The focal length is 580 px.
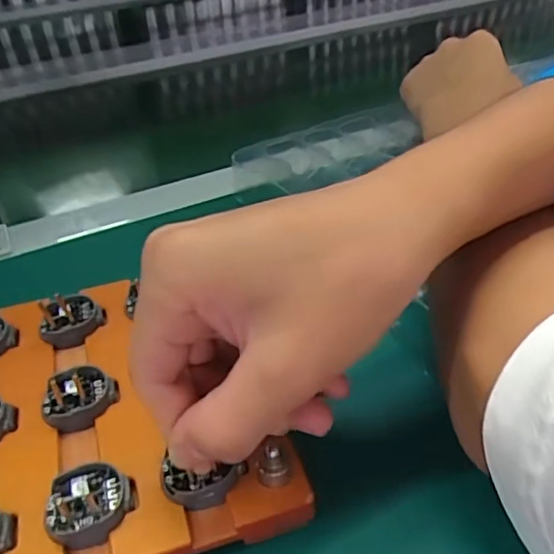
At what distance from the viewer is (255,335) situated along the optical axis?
0.527ft

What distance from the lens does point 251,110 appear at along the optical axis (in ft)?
4.235

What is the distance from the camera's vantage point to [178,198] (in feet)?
1.382

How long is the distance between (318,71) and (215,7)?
295 mm

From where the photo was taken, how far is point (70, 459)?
22.2 centimetres

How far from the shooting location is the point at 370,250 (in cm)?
16.0

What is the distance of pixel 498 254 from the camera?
19.3 cm

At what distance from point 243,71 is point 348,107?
0.463 meters

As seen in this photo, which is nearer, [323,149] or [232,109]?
[323,149]

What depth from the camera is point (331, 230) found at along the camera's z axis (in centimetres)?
16.5

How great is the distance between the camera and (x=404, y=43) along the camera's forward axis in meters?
1.195

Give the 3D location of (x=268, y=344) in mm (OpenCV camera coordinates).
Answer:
(-2, 19, 160)

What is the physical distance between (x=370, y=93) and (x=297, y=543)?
142.6 centimetres

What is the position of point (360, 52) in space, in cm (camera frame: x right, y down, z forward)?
(17.0, -45.9, 118.2)

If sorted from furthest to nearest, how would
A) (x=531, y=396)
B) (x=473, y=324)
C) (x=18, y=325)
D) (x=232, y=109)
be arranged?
(x=232, y=109)
(x=18, y=325)
(x=473, y=324)
(x=531, y=396)

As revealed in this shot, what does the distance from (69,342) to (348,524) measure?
14.7 cm

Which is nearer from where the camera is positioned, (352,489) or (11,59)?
(352,489)

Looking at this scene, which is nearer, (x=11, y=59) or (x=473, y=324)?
(x=473, y=324)

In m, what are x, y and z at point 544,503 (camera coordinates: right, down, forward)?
(0.066, 0.056, 0.143)

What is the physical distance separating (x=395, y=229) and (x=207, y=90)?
100.5 cm

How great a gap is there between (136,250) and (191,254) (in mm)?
233

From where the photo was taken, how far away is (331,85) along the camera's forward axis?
132.0 cm

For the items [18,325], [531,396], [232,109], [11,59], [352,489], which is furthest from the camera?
[232,109]
